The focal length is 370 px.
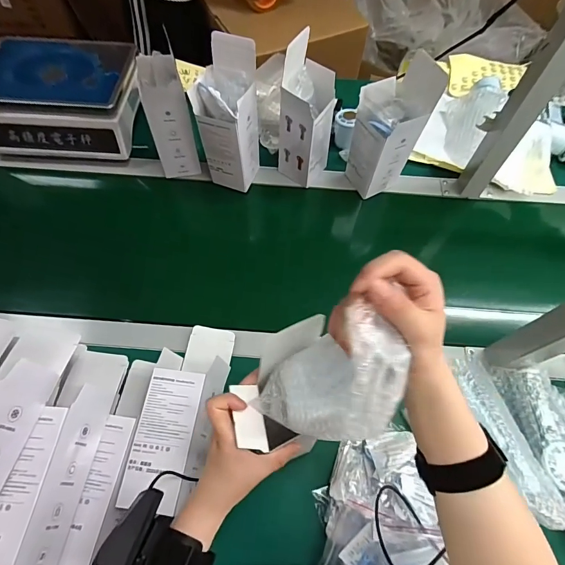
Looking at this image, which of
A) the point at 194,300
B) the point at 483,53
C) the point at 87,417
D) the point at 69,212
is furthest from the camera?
the point at 483,53

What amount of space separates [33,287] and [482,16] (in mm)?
1805

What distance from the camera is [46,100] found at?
0.67 m

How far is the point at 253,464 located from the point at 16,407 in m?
0.24

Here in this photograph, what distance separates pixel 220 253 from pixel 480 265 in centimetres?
72.7

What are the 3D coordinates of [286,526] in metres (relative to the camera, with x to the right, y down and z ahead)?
(0.005, 0.336, 0.505)

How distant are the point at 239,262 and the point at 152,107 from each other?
0.36m

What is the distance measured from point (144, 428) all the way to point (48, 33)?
4.854 ft

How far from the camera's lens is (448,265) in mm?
1070

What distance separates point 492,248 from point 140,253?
0.98m

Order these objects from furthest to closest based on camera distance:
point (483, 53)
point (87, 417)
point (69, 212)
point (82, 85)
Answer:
point (483, 53)
point (69, 212)
point (82, 85)
point (87, 417)

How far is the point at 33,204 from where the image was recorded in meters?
0.88

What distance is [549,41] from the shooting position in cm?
47.0

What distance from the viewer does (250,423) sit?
35.6cm

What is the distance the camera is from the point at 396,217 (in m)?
0.81

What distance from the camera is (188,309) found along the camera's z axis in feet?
2.74

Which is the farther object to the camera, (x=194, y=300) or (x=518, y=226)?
(x=518, y=226)

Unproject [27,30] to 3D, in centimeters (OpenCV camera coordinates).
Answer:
(-87.6, -86.5, 125.9)

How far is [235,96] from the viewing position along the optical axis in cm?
55.3

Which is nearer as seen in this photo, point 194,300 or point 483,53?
point 194,300

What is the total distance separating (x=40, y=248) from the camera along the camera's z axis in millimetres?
918

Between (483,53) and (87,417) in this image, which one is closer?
(87,417)

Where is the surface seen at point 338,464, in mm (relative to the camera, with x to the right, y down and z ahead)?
(76, 246, 496)
